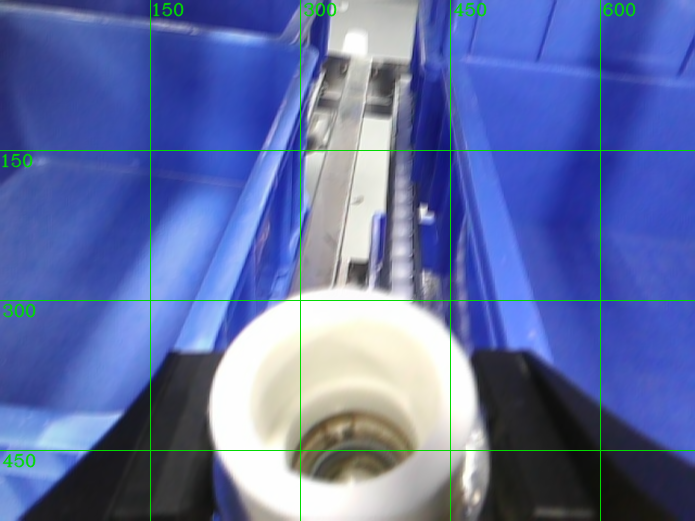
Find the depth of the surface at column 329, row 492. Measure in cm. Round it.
It's roughly 7 centimeters from the lens.
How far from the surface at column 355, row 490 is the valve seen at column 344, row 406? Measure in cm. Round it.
The distance is about 3 centimeters.
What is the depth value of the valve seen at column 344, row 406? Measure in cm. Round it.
It's roughly 11 centimeters from the lens.
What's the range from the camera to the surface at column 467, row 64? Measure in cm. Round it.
The camera is 53 centimeters from the surface at column 467, row 64.
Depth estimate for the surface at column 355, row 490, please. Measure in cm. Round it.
It's 7 centimeters away.
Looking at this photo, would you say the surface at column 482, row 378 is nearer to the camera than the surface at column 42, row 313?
yes
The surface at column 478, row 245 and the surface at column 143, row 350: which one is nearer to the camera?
The surface at column 478, row 245 sits closer.
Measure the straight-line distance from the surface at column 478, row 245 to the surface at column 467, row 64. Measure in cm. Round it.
Roughly 29 centimeters in a straight line.
